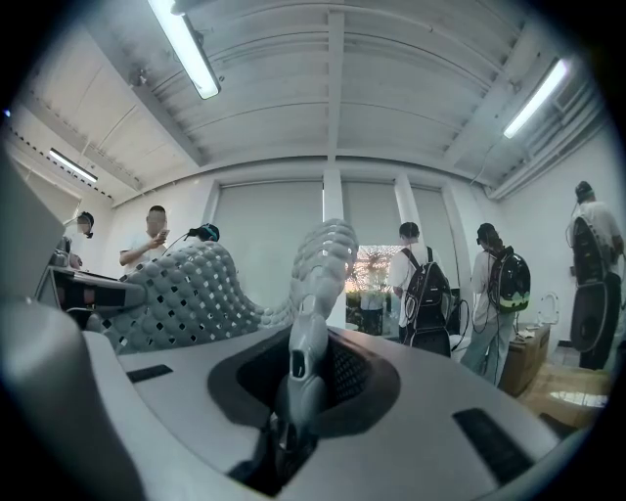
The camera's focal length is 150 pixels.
Quick one: depth of the spot at x=281, y=271? (Unit: feet) Leave out the unit.
Answer:
5.1
What's the distance from my viewpoint to the spot at x=204, y=185? (Unit: feet) Leave out the unit.
Answer:
5.6
Where along the depth axis is the spot at x=428, y=200, counting from the camera? (Unit: feet) Leave out the unit.
Answer:
5.5
Figure out the depth difference between the spot at x=222, y=213 and the closer spot at x=375, y=289
(Unit: feet) Leave out the unit.
Answer:
0.9
Length of the straight line joining the spot at x=222, y=213 and the spot at x=281, y=271? (Unit: feet) Leave out the unit.
Answer:
3.7
Checking: how far is the spot at x=259, y=145 from my camera right now? (Unit: feet) Leave out the unit.
Answer:
5.0
Distance between the spot at x=259, y=145 and the spot at x=344, y=208 please
(Unit: feet) Leave out the unit.
Answer:
4.3
